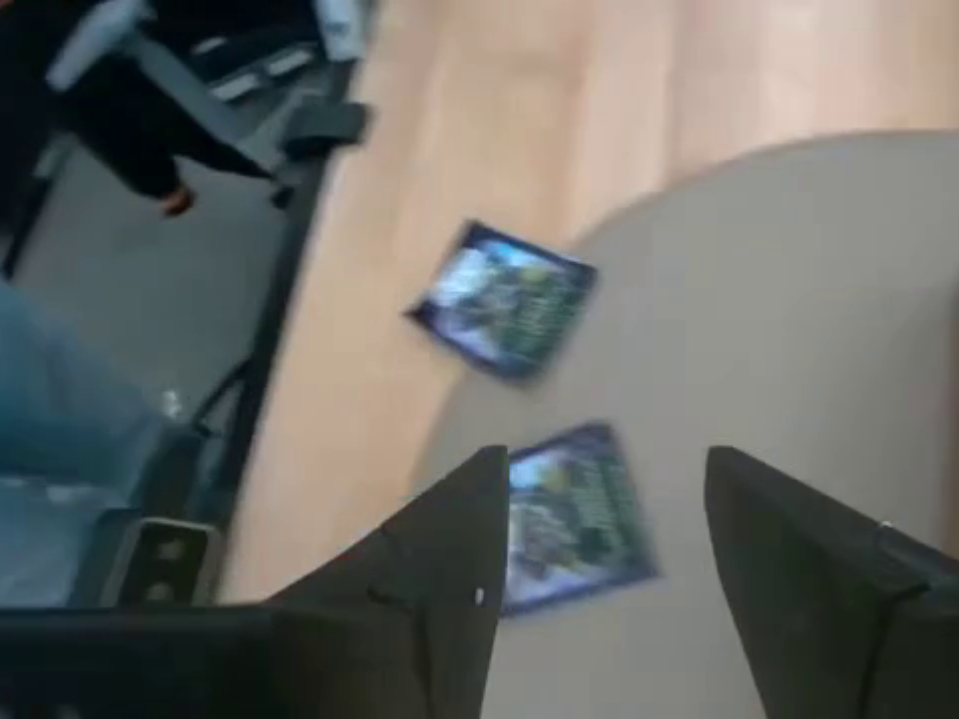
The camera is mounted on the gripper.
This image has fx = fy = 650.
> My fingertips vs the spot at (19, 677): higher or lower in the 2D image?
higher
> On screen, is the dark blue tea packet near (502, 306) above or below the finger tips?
above
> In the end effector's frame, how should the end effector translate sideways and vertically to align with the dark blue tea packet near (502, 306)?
3.4 centimetres to the left, 2.5 centimetres down
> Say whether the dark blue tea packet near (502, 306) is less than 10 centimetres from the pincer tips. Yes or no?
no
